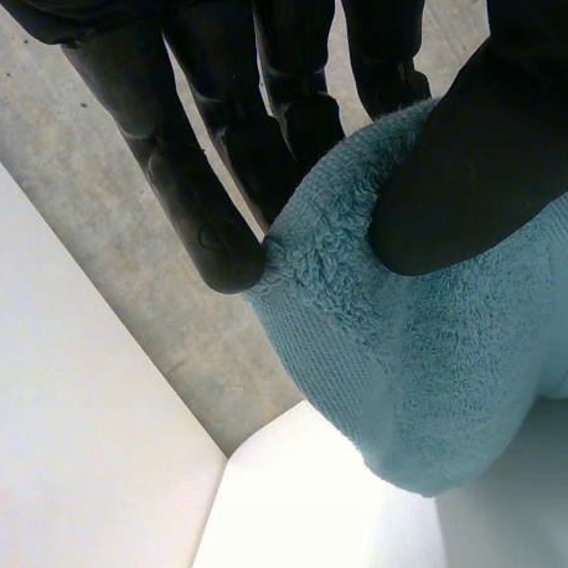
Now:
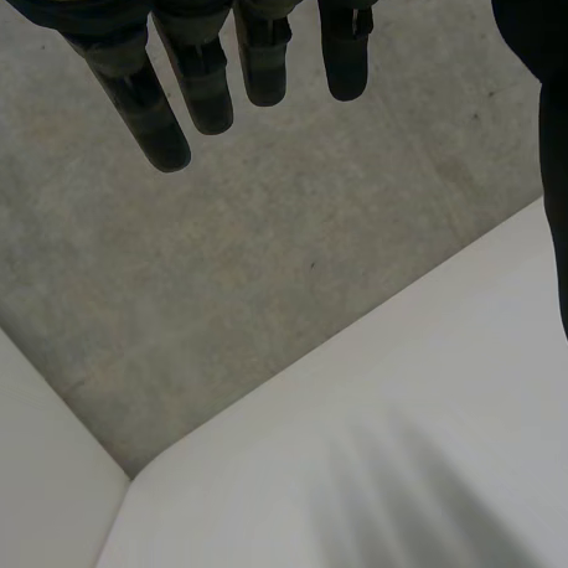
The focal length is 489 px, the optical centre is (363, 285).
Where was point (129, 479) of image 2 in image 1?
[226, 457]
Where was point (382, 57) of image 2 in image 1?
[469, 36]
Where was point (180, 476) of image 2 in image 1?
[276, 454]
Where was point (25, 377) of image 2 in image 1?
[134, 356]
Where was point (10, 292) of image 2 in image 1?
[120, 276]
